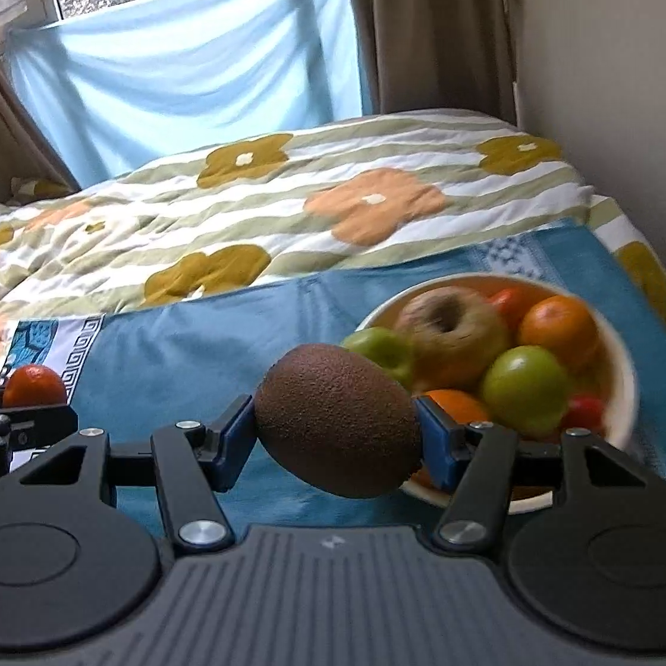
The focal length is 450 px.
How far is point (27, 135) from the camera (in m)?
1.33
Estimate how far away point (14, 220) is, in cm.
115.8
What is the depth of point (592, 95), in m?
0.92
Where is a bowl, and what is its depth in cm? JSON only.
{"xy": [614, 369], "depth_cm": 26.0}
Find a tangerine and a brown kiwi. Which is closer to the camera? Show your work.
Tangerine: pixel (561, 323), depth ≈ 27.1 cm
Brown kiwi: pixel (333, 420), depth ≈ 12.1 cm
Compare the depths: 12.1 < 27.1
Closer to the camera: brown kiwi
